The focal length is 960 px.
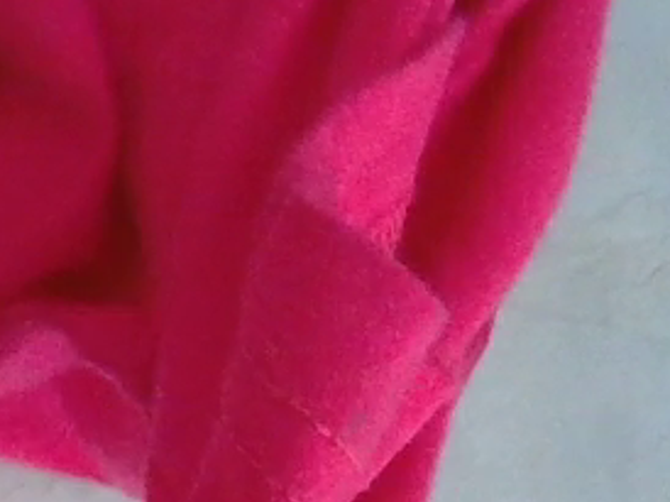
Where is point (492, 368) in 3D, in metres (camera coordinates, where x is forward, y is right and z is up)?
(0.325, 0.050, -0.039)

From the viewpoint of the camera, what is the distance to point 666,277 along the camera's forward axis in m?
0.400

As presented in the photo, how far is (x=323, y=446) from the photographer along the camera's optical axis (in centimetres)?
11.4

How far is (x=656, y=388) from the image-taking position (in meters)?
0.390

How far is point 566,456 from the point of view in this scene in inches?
13.71

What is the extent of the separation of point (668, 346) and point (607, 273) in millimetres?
48

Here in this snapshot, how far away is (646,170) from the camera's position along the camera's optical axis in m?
0.398

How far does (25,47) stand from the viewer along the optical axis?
17.1 centimetres

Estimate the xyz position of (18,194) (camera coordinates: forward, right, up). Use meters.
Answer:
(0.174, -0.059, 0.011)

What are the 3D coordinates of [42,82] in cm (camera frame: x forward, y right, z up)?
(17.4, -5.4, 3.1)

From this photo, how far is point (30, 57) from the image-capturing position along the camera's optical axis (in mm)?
172

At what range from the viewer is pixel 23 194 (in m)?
0.175

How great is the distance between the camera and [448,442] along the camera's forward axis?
308mm
